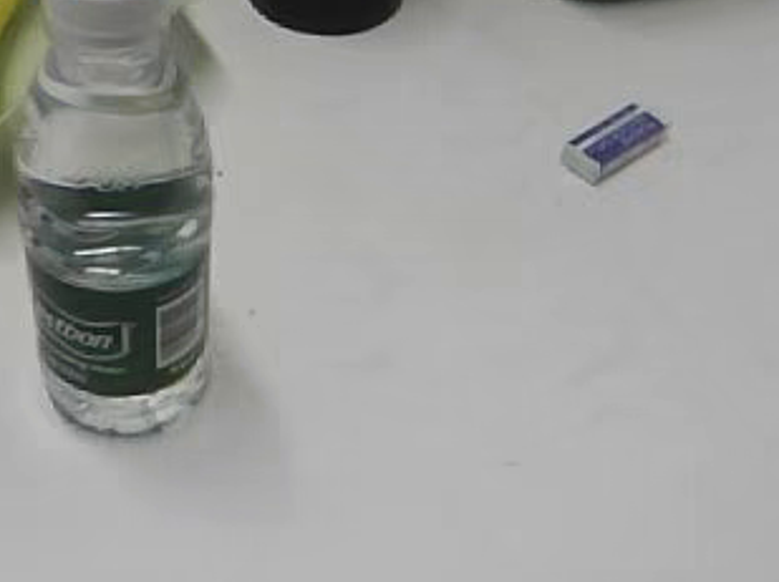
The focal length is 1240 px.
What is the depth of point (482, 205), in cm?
51.3
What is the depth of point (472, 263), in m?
0.490
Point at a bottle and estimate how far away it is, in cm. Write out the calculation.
Position in the image: (114, 162)
Edge pixels: (18, 181), (210, 181)
Size in the image = 210 - 18 = 192 px
True size ≈ 5.4 cm
Distance from the camera = focal length · true size / size in the image = 1240 · 5.4 / 192 = 34.9 cm
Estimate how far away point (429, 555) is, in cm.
40.3
